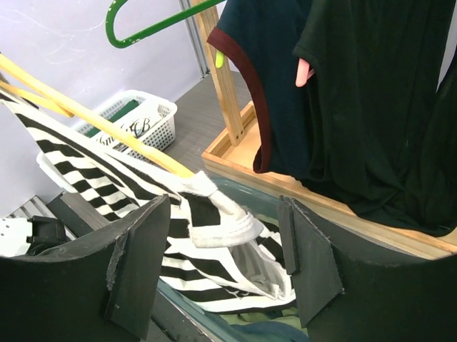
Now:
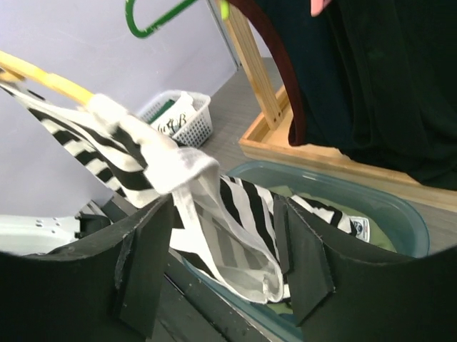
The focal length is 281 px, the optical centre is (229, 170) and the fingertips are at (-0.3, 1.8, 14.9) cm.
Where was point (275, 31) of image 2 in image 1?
[259, 80]
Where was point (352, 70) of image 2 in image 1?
[318, 123]
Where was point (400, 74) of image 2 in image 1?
[355, 135]
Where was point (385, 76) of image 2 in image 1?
[344, 134]
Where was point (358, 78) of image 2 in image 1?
[321, 130]
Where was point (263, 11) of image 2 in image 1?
[251, 63]
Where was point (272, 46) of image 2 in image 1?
[254, 91]
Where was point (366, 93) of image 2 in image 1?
[327, 143]
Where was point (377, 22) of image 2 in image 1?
[343, 95]
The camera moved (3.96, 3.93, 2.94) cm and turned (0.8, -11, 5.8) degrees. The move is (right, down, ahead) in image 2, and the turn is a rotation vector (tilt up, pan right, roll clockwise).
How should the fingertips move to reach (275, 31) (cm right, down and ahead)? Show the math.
Match in image 1: (259, 80)
Lens distortion: small
Without the rotation = (259, 80) rotated by (-0.8, 11, -5.8) degrees = (305, 76)
Disparity in y = 76 − 31 = 45 px
Pixels from centre = 76 − 170 = -94 px
Depth = (focal length × move down − pixels from centre × move ahead) / disparity = (281 × 3.93 − (-94) × 2.94) / 45 = (1104.33 − (-276.36)) / 45 = 1380.69 / 45 = 30.7 cm
Right of the camera ≈ 5.1 cm
Down from the camera ≈ -15.4 cm
From the fingertips = (right, down, depth) − fingertips = (5.1, -15.4, 30.7) − (-0.3, 1.8, 14.9) = (5.4, -17.2, 15.8) cm
Would closing now pinch that exact spot? no
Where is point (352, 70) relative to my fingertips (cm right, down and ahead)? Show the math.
Match in image 1: (318, 123)
Lens distortion: small
Without the rotation = (318, 123) rotated by (-0.8, 11, -5.8) degrees = (376, 111)
Disparity in y = 111 − 70 = 41 px
Pixels from centre = 111 − 170 = -59 px
Depth = (focal length × move down − pixels from centre × move ahead) / disparity = (281 × 3.93 − (-59) × 2.94) / 41 = (1104.33 − (-173.46)) / 41 = 1277.79 / 41 = 31.2 cm
Right of the camera ≈ 13.8 cm
Down from the camera ≈ -11.4 cm
From the fingertips = (right, down, depth) − fingertips = (13.8, -11.4, 31.2) − (-0.3, 1.8, 14.9) = (14.1, -13.2, 16.3) cm
Would closing now pinch that exact spot? no
